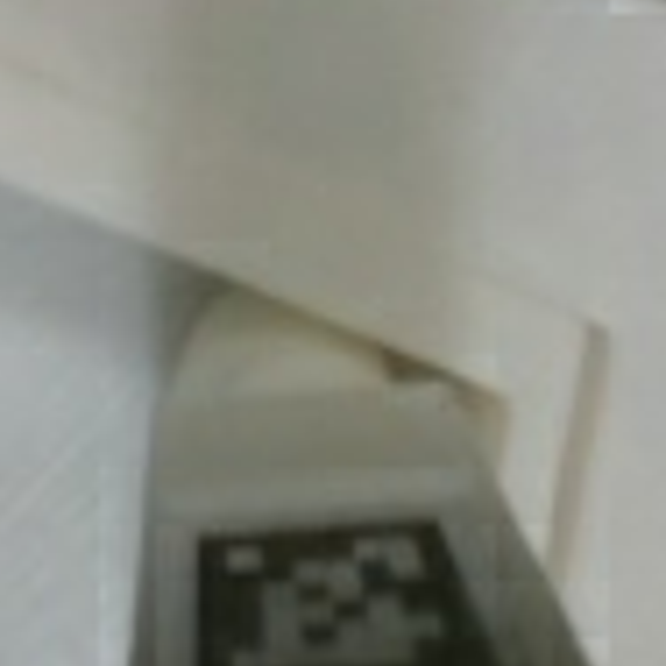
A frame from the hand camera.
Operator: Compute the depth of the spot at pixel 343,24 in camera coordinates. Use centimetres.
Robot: 11.2 cm.
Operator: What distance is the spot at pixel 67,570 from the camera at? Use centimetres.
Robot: 14.4 cm.
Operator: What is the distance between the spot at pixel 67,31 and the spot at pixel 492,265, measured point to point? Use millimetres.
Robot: 45 mm.
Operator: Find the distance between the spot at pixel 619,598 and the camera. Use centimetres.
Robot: 12.5 cm.
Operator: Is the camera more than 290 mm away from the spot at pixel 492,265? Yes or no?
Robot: No.
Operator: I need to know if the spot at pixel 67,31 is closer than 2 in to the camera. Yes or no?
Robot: No.
